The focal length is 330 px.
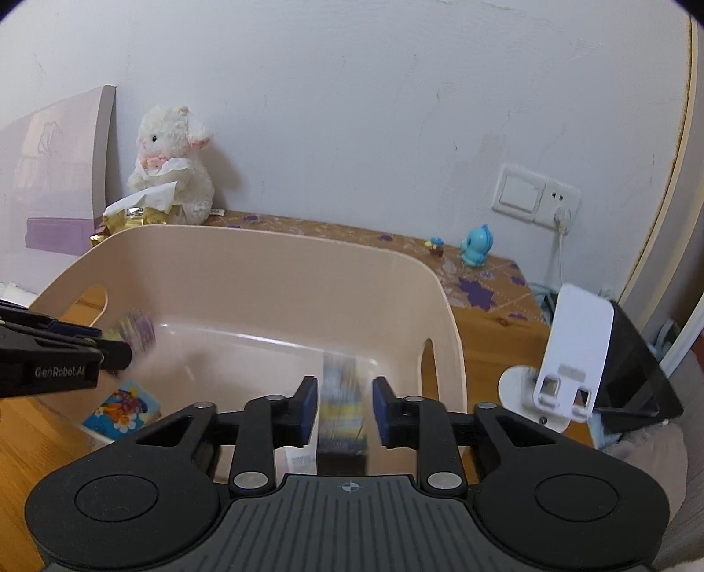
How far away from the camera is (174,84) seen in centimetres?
44.8

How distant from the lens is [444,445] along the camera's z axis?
0.232ft

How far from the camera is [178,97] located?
1.527ft

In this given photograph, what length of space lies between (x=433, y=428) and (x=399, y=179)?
20.59 inches

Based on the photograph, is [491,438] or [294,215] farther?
[294,215]

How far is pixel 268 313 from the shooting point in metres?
0.309

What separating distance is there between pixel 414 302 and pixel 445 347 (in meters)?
0.075

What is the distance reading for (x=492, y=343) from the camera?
1.233 feet

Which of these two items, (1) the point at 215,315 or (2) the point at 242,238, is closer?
(2) the point at 242,238

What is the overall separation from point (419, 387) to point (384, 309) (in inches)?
3.25

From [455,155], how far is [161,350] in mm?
516

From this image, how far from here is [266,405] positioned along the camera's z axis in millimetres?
90

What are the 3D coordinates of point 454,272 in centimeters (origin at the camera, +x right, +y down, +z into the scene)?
(16.4, -5.9, 50.6)

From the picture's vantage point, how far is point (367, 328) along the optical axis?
0.306 meters

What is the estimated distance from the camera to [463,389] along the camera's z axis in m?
0.156

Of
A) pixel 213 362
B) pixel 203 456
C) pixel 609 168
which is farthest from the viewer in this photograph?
pixel 609 168

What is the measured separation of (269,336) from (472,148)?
442mm

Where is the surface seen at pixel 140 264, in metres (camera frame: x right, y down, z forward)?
(-0.211, -0.044, 0.277)

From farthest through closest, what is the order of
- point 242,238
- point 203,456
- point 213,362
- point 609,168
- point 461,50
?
1. point 609,168
2. point 461,50
3. point 213,362
4. point 242,238
5. point 203,456

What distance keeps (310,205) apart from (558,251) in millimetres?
494

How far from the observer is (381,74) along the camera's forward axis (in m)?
0.428

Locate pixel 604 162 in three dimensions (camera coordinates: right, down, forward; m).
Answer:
(0.475, -0.275, 0.434)

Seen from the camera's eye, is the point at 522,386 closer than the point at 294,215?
Yes
